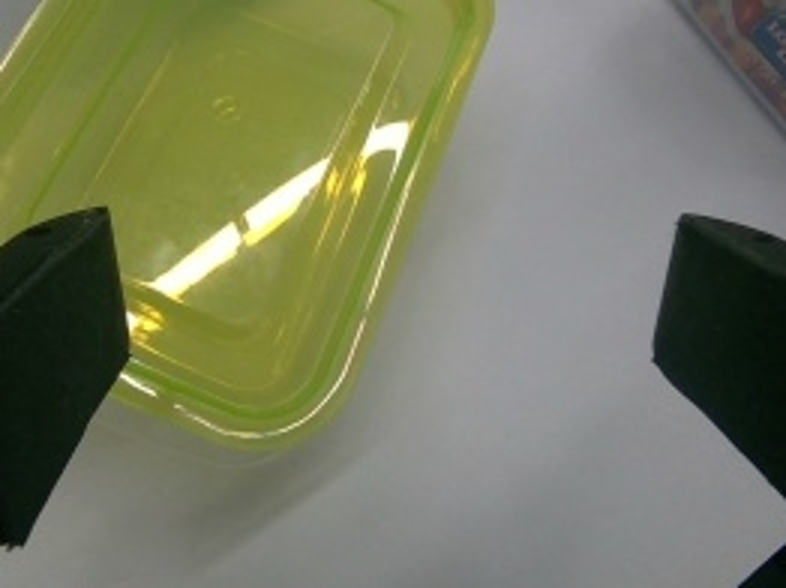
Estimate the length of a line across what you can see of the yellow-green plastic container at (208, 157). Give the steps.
True size ~ 10.8 cm
Edge pixels: (9, 52), (410, 228)
Apparent size = sqrt((410 - 9)**2 + (228 - 52)**2) = 438 px
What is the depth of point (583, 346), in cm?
20.8
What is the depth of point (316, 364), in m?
0.151
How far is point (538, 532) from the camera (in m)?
0.188
